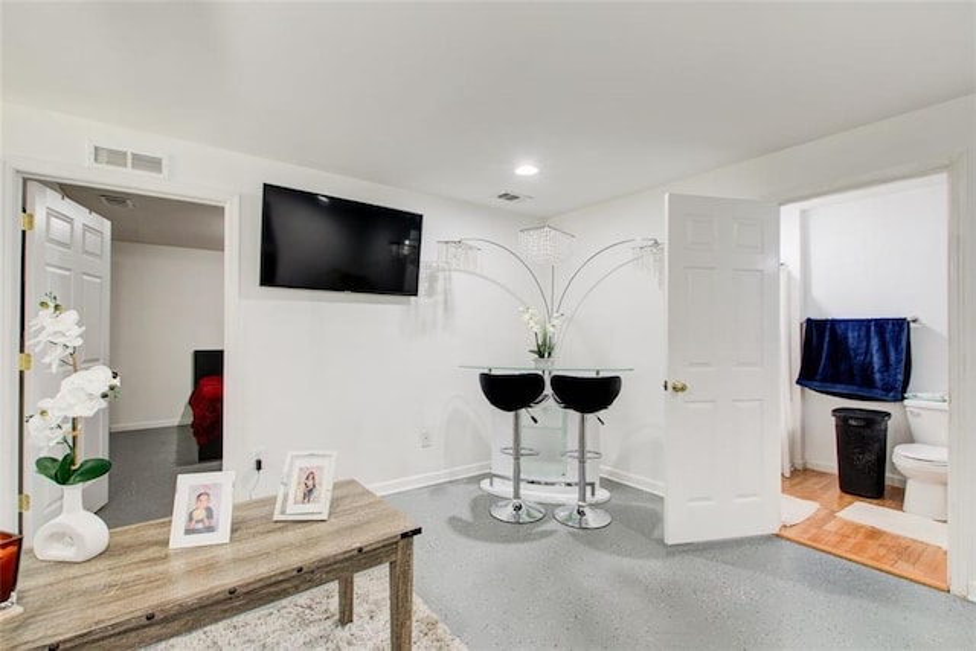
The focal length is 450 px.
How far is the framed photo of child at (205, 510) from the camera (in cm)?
142.5
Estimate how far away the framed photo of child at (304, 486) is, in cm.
162.9
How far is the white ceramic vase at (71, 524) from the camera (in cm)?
128.0
